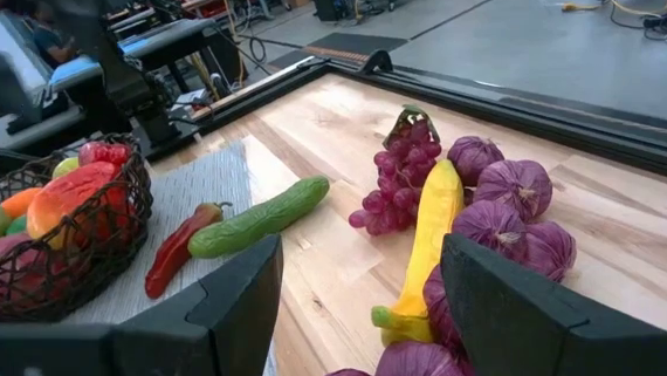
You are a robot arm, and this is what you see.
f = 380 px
* **closest to lens, the surface at [379, 40] or the surface at [418, 272]:** the surface at [418, 272]
* **closest to lens, the surface at [468, 134] or the surface at [165, 177]:** the surface at [468, 134]
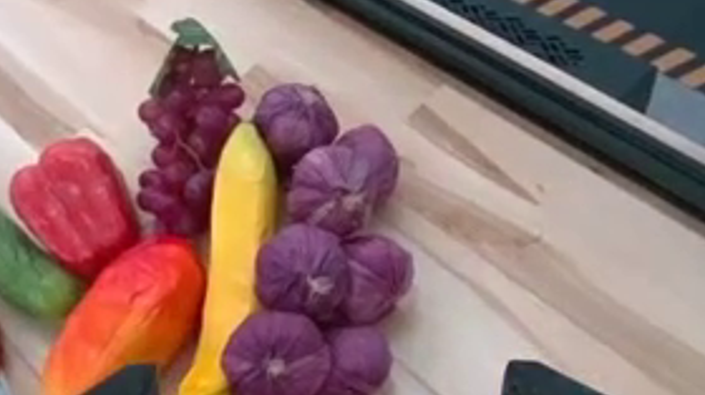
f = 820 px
* **closest to lens, the surface at [230, 250] or the surface at [149, 162]:** the surface at [230, 250]
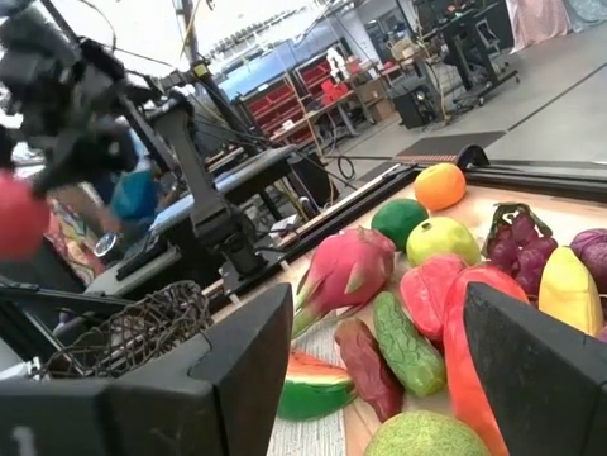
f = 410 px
* **closest to lens, the surface at [605, 139] or the surface at [601, 89]:** the surface at [605, 139]
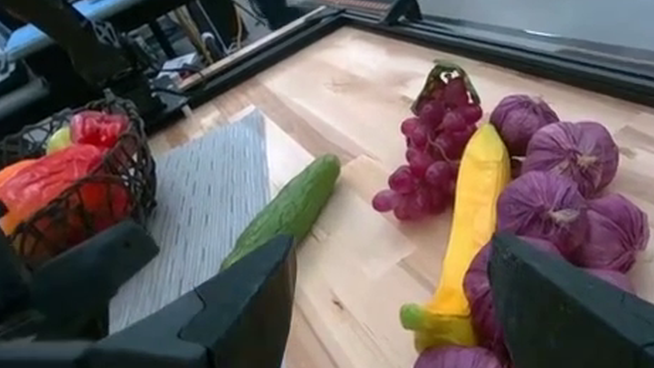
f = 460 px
* **closest to lens, the surface at [409, 95] or the surface at [497, 12]:** the surface at [409, 95]
